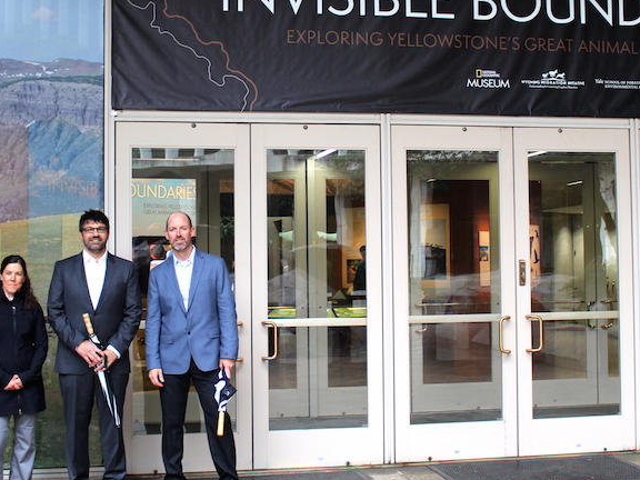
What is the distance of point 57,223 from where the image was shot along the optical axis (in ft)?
18.9

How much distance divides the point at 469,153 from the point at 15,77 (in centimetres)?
323

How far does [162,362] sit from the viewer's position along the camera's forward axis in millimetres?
5203

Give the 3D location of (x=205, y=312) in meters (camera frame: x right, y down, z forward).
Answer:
(-0.69, 0.44, 5.18)

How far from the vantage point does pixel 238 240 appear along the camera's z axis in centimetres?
591

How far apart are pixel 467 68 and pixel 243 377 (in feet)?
8.93

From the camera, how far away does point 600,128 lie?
255 inches

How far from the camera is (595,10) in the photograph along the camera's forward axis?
650cm

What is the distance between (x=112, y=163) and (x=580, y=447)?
3916 mm

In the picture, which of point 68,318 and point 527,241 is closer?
point 68,318

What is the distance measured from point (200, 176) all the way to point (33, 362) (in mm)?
1662

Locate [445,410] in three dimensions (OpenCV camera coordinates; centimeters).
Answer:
(89, 122, 622)

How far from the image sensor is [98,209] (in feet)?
18.7

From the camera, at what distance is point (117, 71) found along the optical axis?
19.0ft

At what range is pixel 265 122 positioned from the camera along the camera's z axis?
236 inches

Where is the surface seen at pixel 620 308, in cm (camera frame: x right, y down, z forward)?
(223, 51, 649)

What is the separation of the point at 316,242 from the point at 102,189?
151cm

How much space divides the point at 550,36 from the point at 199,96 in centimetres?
265

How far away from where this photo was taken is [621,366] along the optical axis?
6498mm

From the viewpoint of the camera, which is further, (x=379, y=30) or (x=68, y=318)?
(x=379, y=30)
